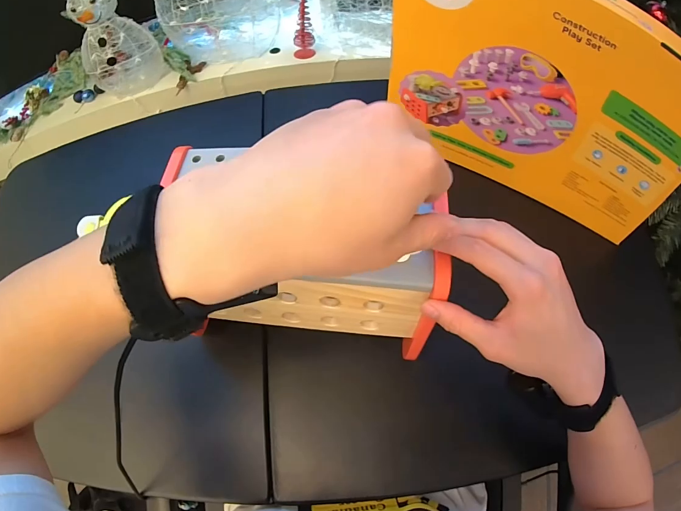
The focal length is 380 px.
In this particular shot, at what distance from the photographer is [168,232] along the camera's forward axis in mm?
139

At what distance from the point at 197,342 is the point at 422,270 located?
0.282m

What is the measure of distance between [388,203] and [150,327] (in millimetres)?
112

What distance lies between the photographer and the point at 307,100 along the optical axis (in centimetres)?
64.7

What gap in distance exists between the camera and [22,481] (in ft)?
0.417

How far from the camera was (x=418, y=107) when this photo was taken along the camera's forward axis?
46.0 centimetres

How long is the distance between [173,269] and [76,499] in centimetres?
89.0

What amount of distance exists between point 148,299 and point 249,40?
132.6 cm

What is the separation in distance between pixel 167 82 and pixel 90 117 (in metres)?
0.375

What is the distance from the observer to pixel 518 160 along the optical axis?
45.3 centimetres

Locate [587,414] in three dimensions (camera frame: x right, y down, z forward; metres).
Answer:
(0.203, 0.119, 0.235)

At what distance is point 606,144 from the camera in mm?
351

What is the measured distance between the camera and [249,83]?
1.283 metres

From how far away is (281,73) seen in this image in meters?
1.243

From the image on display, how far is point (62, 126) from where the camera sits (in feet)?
4.080

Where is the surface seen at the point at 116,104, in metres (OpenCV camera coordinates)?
(-0.845, -0.619, 1.195)

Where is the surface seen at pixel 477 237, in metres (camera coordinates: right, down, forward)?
(0.094, -0.013, 0.245)
